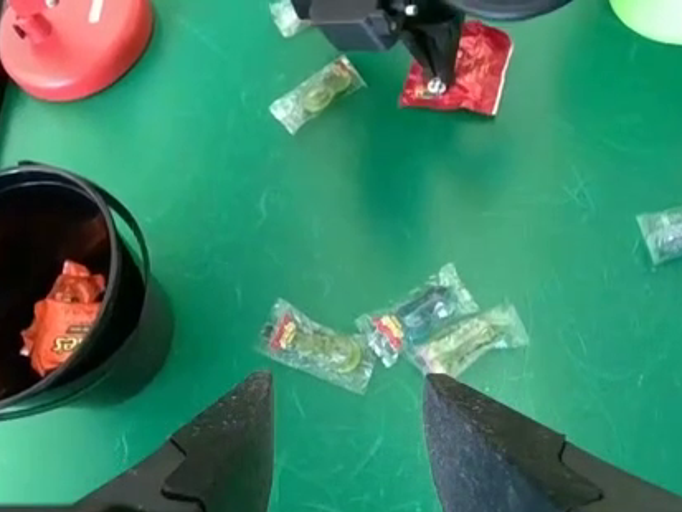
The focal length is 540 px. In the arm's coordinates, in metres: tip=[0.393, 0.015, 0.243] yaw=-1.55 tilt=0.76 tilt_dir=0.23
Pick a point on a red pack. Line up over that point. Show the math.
Red pack: pixel (486, 47)
Spot straight below the gripper: (396, 482)
Error right in the image ≈ 0.087 m
Error up in the image ≈ 0.302 m
Image right, in the arm's axes = (cos(yaw), sin(yaw)) = (cos(-1.55), sin(-1.55)) = (0.021, -1.000)
Image up, in the arm's axes = (-sin(yaw), cos(yaw)) = (1.000, 0.021)
Move = error right × image right + error up × image up = 0.087 × (0.021, -1.000) + 0.302 × (1.000, 0.021) = (0.304, -0.081) m
New position = tip + move = (0.393, 0.015) + (0.304, -0.081) = (0.697, -0.066) m
Length of the move = √(0.304² + (-0.081)²) = 0.315 m
Already lined up (within 0.02 m)? 0.315 ≥ 0.02, so no
